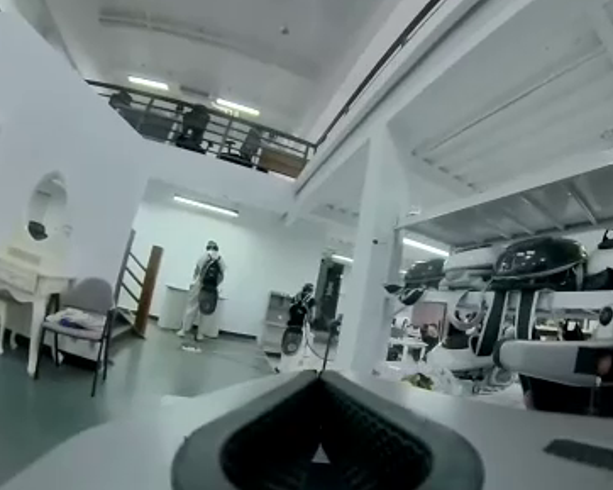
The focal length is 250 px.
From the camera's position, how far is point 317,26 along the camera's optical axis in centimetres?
410.4

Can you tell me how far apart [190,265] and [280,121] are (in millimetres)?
5127

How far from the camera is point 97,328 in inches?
61.02

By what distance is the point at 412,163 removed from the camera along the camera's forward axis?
7.982 feet

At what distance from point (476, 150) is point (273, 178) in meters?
3.076

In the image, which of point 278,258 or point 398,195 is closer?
point 398,195

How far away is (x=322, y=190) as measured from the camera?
3237mm

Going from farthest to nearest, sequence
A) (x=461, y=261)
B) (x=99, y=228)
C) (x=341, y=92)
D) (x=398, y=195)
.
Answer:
(x=341, y=92) > (x=99, y=228) > (x=398, y=195) > (x=461, y=261)

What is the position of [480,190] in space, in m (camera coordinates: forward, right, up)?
(2.717, 2.122, 0.673)

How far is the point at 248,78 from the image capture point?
5991mm

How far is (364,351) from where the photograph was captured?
4.610 feet

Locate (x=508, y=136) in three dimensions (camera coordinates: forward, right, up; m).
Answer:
(1.751, 1.743, 0.951)

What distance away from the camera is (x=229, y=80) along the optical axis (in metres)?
6.087

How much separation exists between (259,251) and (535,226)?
4.653 metres

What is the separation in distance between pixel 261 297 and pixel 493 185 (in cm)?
436.7

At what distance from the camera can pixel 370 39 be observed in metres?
3.540

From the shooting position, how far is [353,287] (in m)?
1.633

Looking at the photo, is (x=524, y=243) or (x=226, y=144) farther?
(x=226, y=144)

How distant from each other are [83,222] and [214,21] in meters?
5.261

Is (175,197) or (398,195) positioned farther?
(175,197)

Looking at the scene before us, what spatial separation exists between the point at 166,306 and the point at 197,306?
0.594 m

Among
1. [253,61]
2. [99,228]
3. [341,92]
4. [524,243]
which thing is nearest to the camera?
[524,243]

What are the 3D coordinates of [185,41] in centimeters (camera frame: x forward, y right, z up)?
(488.7, -294.5, 485.5)
